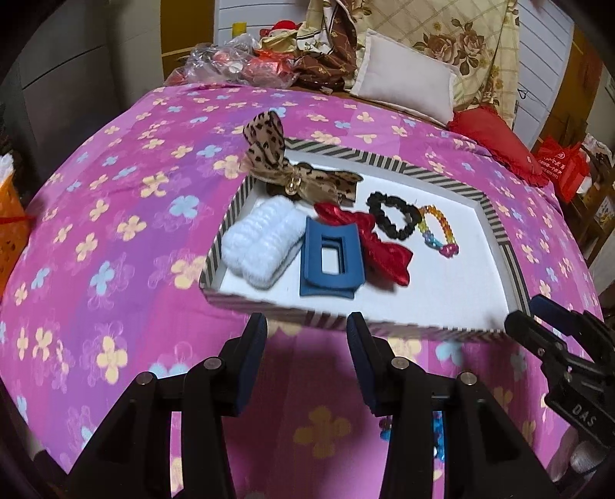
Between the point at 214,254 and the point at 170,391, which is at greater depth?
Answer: point at 214,254
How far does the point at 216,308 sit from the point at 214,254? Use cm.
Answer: 4.6
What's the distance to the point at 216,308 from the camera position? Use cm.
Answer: 18.1
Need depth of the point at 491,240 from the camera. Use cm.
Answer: 26.1
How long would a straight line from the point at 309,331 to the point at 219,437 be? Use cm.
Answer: 13.7
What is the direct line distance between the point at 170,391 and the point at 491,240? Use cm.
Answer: 37.3
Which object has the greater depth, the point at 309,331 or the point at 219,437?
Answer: point at 309,331
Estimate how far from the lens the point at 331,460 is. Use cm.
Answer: 12.1
